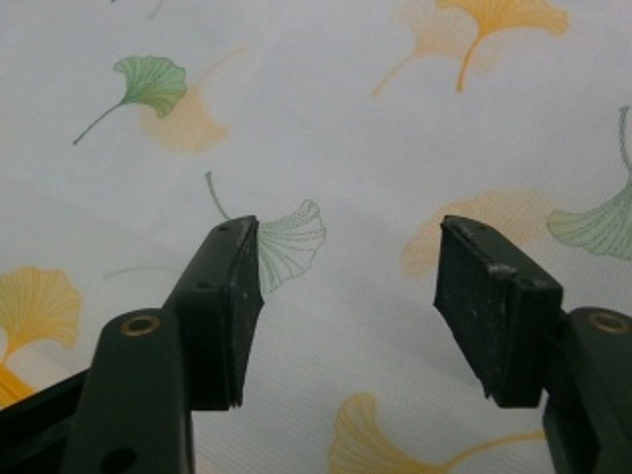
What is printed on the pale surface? It has a pattern of fan-shaped leaves in yellow, orange and green.
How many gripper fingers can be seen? Two fingers.
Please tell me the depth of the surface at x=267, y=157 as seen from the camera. 17.7cm.
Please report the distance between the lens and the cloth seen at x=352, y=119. 17.7cm.
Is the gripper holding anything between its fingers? No, there is nothing between the gripper's fingers.
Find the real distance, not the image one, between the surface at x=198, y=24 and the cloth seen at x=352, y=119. 10.6cm.
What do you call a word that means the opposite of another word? A word that means the opposite of another is called an antonym.
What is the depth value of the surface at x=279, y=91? 19.1cm.
